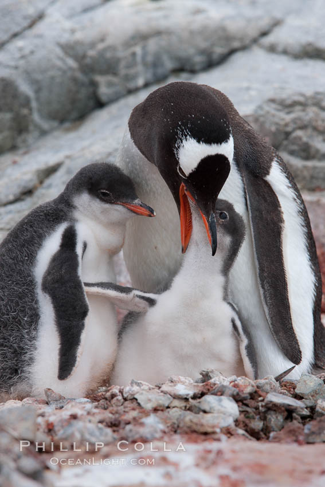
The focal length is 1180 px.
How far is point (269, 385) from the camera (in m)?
4.492
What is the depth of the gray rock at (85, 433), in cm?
352.9
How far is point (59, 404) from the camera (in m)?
4.645
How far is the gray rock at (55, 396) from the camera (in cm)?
487.5
